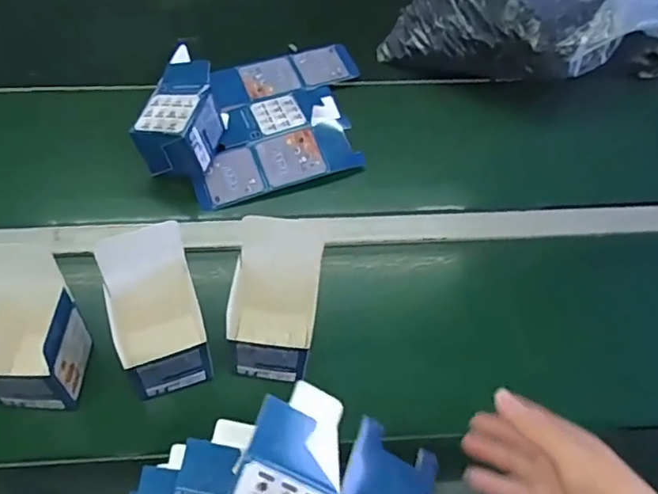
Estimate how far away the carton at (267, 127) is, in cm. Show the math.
Edge pixels: (195, 195), (363, 154)
Real size ≈ 24.4 cm
Size in the image = sqrt((363 - 195)^2 + (195 - 154)^2) = 173 px
Focal length ≈ 560 px
Distance = focal length * real size / size in the image = 560 * 24.4 / 173 = 79.0 cm
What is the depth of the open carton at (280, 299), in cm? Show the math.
Edge pixels: (282, 218), (262, 378)
Real size ≈ 18.7 cm
Size in the image = sqrt((282 - 262)^2 + (378 - 218)^2) = 161 px
Distance = focal length * real size / size in the image = 560 * 18.7 / 161 = 65.0 cm
